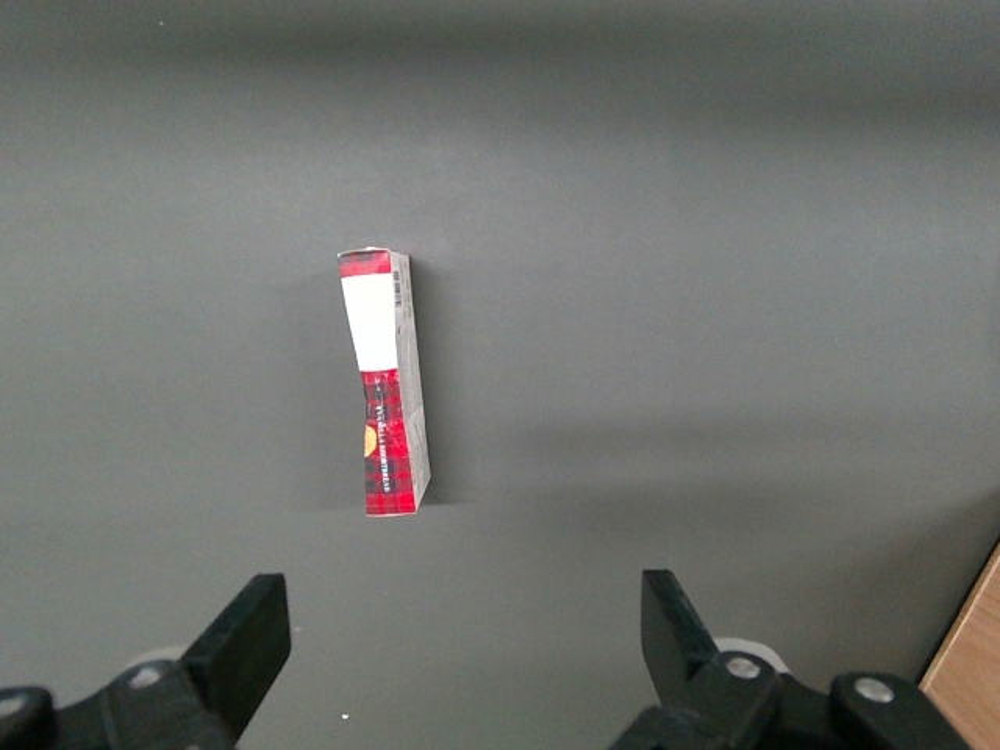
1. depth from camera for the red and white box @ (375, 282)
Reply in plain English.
Looks like 43.7cm.
